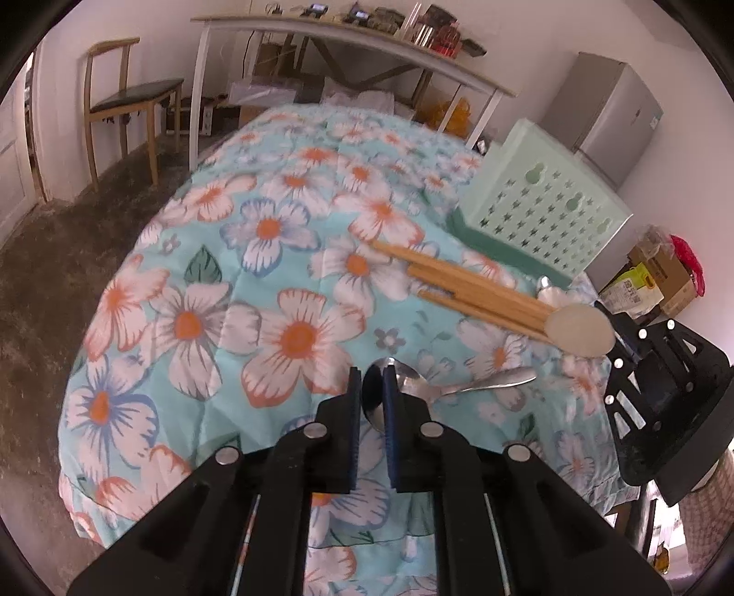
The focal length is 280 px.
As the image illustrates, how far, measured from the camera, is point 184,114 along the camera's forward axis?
1070mm

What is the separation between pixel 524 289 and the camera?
247mm

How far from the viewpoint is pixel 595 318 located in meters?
0.147

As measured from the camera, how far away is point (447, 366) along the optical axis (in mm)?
165

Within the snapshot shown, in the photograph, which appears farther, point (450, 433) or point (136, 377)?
point (136, 377)

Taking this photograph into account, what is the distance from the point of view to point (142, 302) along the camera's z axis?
122mm

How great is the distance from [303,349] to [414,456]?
0.282 feet

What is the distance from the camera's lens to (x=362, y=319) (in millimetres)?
165

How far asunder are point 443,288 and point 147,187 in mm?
1297

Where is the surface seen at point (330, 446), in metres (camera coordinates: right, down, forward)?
(-0.011, 0.041, 0.076)

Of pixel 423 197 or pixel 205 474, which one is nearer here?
pixel 205 474

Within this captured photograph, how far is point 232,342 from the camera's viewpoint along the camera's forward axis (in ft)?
0.424

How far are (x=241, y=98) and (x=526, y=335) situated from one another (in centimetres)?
129.3

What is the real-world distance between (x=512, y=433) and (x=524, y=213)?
20.5 centimetres

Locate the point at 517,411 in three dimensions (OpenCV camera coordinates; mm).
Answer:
(102, 69, 163)

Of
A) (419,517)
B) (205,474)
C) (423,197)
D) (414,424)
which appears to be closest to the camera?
(205,474)

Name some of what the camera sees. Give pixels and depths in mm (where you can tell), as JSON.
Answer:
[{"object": "floral tablecloth", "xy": [293, 330], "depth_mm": 146}, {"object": "long white table", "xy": [348, 32]}, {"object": "mint green perforated utensil holder", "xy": [536, 215], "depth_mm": 235}, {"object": "grey fridge", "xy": [605, 114]}, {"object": "wooden chair", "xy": [128, 96]}, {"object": "metal spoon", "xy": [477, 386], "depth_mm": 155}]

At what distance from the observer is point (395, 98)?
1370 mm
